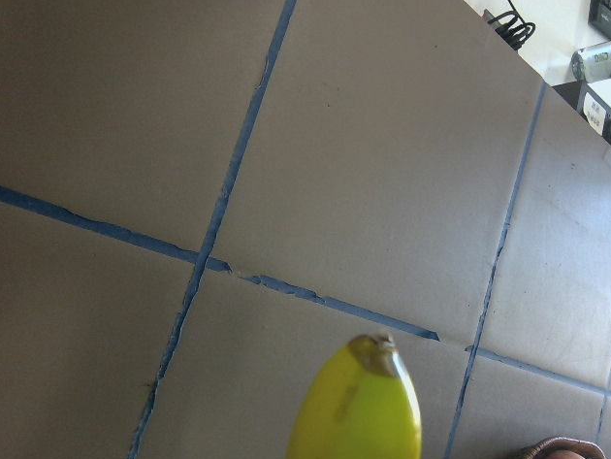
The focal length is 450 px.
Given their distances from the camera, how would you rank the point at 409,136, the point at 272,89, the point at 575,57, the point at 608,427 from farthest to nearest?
1. the point at 575,57
2. the point at 608,427
3. the point at 409,136
4. the point at 272,89

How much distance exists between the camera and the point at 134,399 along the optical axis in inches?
14.40

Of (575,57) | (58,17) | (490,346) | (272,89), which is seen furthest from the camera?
(575,57)

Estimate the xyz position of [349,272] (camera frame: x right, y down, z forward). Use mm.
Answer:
(47, 45, 479)

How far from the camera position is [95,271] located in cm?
34.7

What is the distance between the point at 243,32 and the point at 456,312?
411 mm

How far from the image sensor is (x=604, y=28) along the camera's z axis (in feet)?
3.070

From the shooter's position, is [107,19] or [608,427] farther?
[608,427]

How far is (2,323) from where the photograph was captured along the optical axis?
0.316 metres

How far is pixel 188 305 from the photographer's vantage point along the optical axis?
0.387m

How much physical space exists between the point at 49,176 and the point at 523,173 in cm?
58.4

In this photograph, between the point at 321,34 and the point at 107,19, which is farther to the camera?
the point at 321,34

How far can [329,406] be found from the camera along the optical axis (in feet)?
0.773

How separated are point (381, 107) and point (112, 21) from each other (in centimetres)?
27.5

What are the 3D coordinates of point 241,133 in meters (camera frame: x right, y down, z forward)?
(-0.057, -0.086, 0.407)

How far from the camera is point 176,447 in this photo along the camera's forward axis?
15.21 inches

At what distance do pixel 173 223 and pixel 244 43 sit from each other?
17.4 centimetres

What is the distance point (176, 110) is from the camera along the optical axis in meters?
0.375

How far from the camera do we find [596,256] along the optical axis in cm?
76.2

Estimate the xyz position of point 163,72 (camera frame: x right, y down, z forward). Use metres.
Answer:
(-0.116, -0.128, 0.368)

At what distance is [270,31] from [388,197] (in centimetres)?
21.1

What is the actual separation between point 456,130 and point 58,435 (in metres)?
0.515

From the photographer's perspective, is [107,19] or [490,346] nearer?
[107,19]
